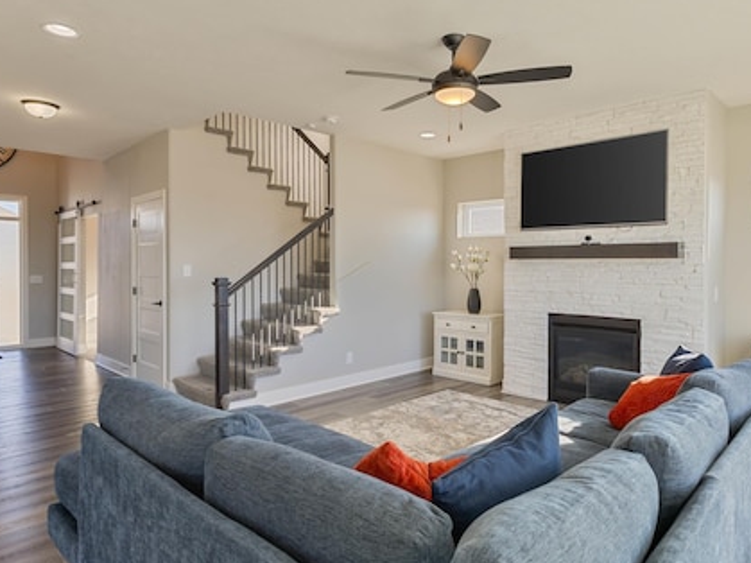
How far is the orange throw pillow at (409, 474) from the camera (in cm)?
140.9
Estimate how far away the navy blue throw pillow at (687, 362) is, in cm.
292.0
